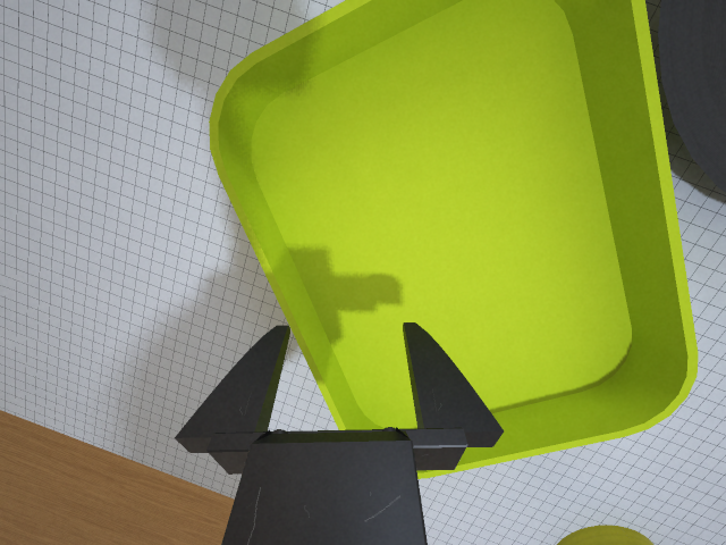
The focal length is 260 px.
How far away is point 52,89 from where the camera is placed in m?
0.19

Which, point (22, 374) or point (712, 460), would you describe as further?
point (22, 374)

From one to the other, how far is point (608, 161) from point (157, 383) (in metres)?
0.38

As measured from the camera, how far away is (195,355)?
22.7 centimetres

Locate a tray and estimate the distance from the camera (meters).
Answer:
(469, 211), 0.176 meters

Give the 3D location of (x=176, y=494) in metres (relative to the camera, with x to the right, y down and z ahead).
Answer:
(-1.122, 1.334, 1.591)

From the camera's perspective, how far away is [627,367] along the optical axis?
0.612ft

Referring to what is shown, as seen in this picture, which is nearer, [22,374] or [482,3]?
[482,3]

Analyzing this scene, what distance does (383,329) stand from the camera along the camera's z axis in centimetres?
20.1

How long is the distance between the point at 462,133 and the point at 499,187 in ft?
0.14

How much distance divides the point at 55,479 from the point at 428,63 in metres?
2.86

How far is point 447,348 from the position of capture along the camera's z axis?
0.20 m

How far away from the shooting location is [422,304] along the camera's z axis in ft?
0.64

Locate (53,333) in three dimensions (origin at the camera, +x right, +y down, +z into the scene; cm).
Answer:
(-27.5, 5.4, 23.5)

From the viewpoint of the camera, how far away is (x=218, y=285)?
0.21 m

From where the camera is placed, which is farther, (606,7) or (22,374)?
(22,374)

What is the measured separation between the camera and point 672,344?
6.17 inches

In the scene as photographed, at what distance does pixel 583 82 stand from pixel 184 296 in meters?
0.31
